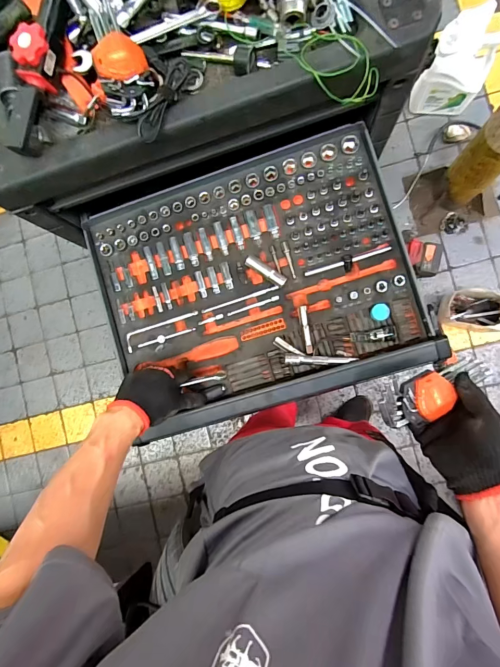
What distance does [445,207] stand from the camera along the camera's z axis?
1.352 metres

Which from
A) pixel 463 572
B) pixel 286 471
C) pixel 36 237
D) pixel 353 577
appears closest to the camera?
pixel 353 577

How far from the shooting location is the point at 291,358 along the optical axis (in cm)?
59.0

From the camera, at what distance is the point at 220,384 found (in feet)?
2.075

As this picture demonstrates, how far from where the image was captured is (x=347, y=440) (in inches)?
19.52

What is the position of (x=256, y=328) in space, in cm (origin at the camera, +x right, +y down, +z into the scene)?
(1.2, -1.0, 62.9)

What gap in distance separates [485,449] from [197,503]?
37.3 cm

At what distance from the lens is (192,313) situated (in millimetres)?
652

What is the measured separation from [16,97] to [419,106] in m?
1.424

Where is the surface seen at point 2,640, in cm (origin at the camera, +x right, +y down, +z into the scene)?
(-16.8, 20.8, 23.8)

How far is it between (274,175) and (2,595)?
675mm

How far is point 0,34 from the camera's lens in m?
0.499

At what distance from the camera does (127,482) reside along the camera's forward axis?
1.487 meters

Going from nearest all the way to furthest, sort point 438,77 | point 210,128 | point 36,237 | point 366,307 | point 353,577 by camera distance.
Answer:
point 353,577, point 210,128, point 366,307, point 438,77, point 36,237

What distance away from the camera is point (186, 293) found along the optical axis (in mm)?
660

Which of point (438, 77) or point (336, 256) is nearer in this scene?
point (336, 256)

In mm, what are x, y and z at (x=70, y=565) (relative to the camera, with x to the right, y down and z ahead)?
(-158, 203, 308)

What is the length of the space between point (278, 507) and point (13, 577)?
0.261m

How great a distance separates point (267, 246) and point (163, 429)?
376 mm

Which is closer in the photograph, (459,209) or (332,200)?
(332,200)

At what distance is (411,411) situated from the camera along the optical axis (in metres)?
0.456

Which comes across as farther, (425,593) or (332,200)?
(332,200)

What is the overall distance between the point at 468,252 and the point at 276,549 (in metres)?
1.429
